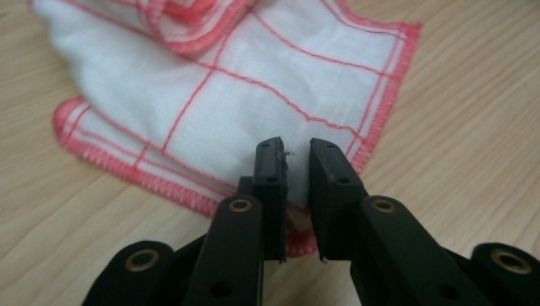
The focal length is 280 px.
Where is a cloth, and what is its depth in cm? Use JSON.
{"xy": [209, 77], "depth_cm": 13.3}
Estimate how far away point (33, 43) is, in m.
0.164
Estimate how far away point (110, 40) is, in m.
0.134
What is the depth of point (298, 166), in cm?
10.5
